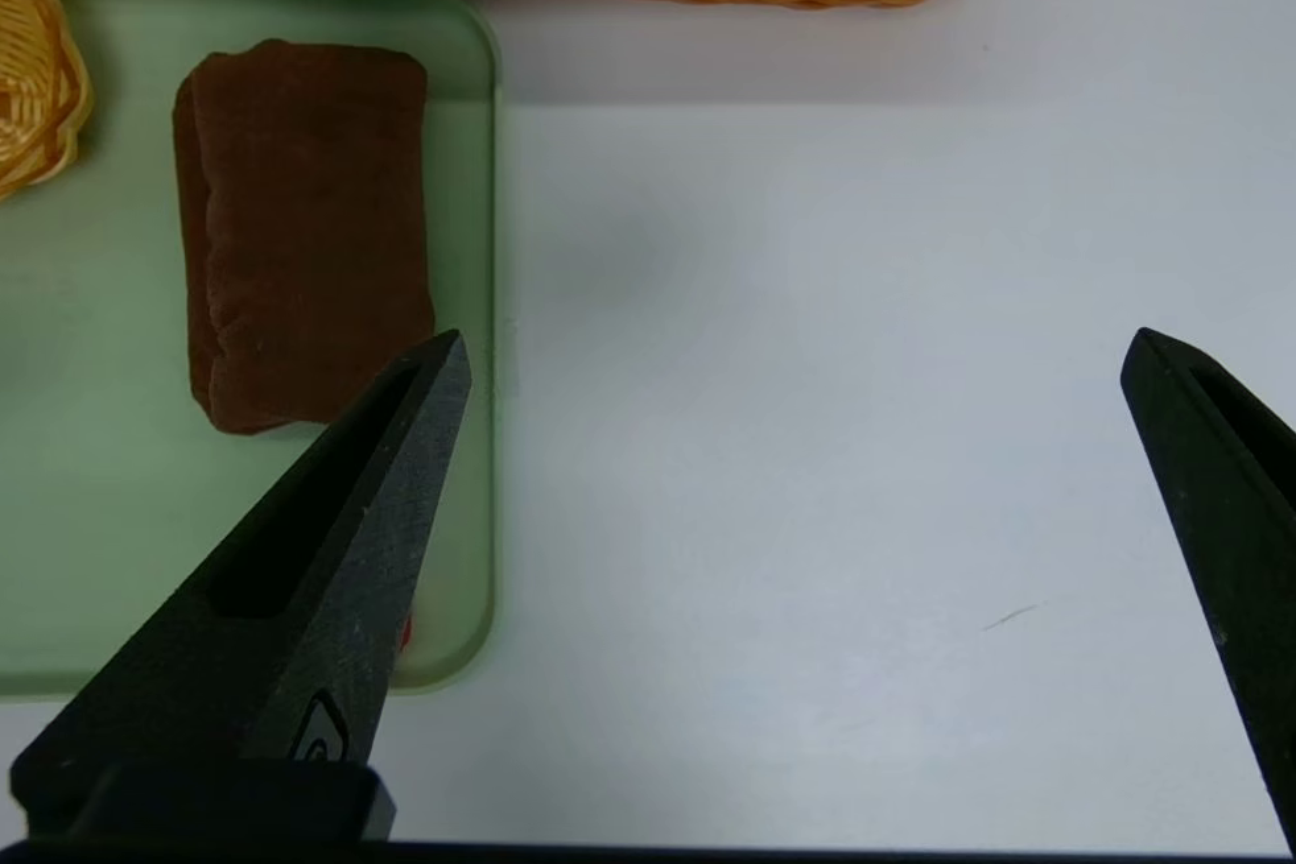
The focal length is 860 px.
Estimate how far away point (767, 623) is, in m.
0.336
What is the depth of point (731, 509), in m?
0.337
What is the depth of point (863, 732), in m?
0.336
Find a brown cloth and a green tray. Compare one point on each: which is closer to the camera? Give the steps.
Brown cloth: pixel (298, 116), depth ≈ 27.5 cm
Green tray: pixel (58, 479), depth ≈ 32.2 cm
Comparison: 27.5 < 32.2
Closer to the camera: brown cloth
